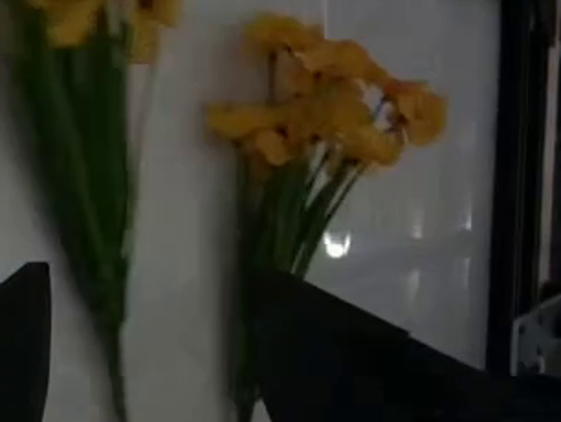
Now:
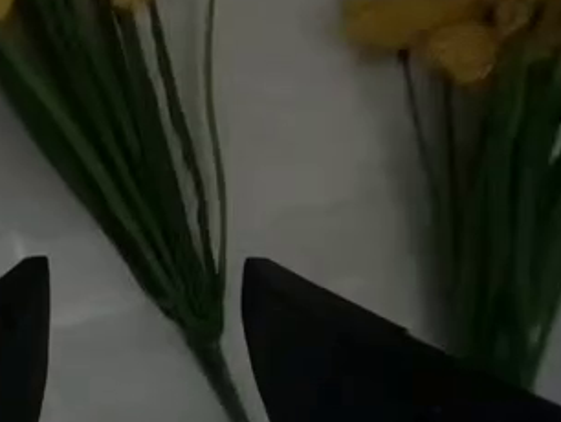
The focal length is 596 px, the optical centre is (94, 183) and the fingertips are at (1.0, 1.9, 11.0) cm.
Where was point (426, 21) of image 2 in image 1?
[255, 125]
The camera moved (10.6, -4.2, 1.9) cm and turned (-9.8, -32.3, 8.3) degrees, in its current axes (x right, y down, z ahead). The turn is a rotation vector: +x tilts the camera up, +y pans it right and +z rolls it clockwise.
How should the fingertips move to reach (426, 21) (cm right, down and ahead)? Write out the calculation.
In image 1: (255, 125)
Lens distortion: small
With the camera's turn undone = (255, 125) rotated by (9.8, 32.3, -8.3) degrees = (736, -100)
Disparity in x = 736 - 426 = 310 px
Pixels from centre = 736 - 94 = 642 px
Depth = (focal length * move right - pixels from centre * move ahead) / disparity = (596 * 10.6 - 642 * 1.9) / 310 = (6317.6 - 1219.8) / 310 = 5097.8 / 310 = 16.4 cm
Right of the camera = (x - centre x) * depth / focal length = (426 - 94) * 16.4 / 596 = 9.1 cm
Down from the camera = (y - centre y) * depth / focal length = (21 - 183) * 16.4 / 596 = -4.5 cm
From the fingertips = (right, down, depth) - fingertips = (9.1, -4.5, 16.4) - (1.0, 1.9, 11.0) = (8.1, -6.4, 5.4) cm
Would closing now pinch that exact spot? no
